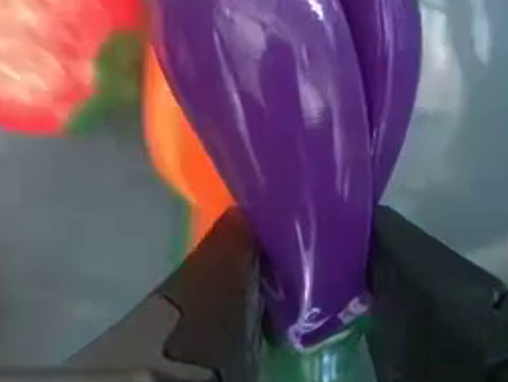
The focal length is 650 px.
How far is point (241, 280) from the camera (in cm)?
7.8
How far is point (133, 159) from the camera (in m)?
0.167
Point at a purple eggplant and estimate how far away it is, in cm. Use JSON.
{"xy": [251, 35], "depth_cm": 8.3}
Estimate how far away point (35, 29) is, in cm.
12.7
